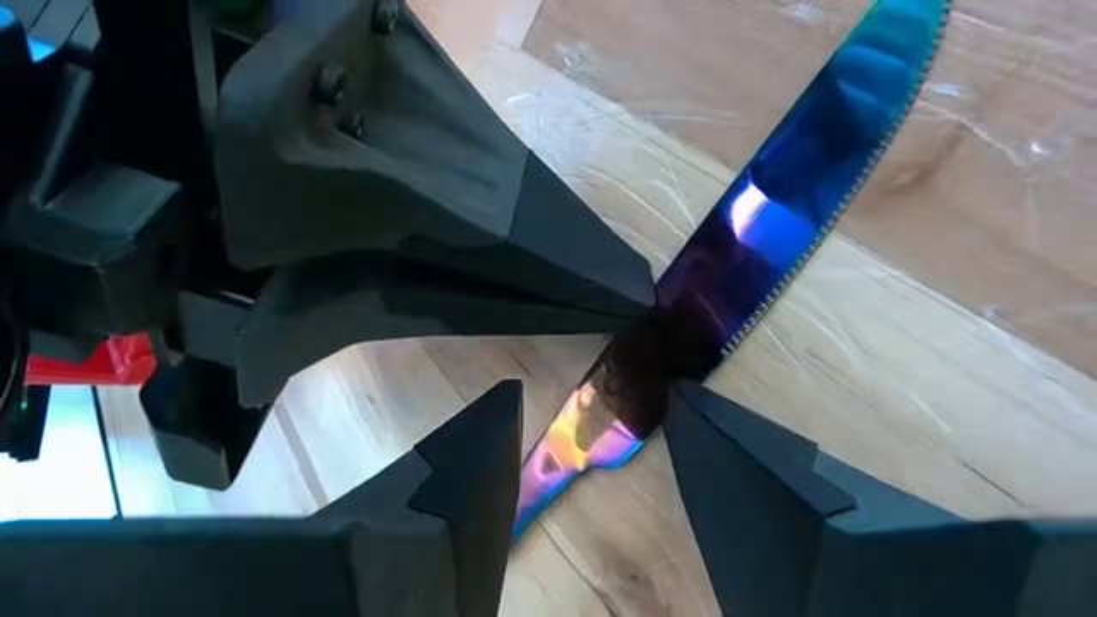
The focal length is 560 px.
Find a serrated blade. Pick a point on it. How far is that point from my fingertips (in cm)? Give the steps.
Where the fingertips would meet: at (601, 405), depth ≈ 10.9 cm
Serrated blade: at (763, 230), depth ≈ 10.1 cm
Ahead = object depth - fingertip depth = 10.1 - 10.9 = -0.8 cm
Right of the fingertips ≈ 2.9 cm
Down from the fingertips ≈ -3.3 cm
Straight-line distance = sqrt(ahead^2 + right^2 + down^2) = sqrt((-0.8)^2 + 2.9^2 + (-3.3)^2) = 4.5 cm
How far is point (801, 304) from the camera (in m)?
0.099
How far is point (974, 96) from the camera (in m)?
0.084
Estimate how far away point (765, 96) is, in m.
0.108
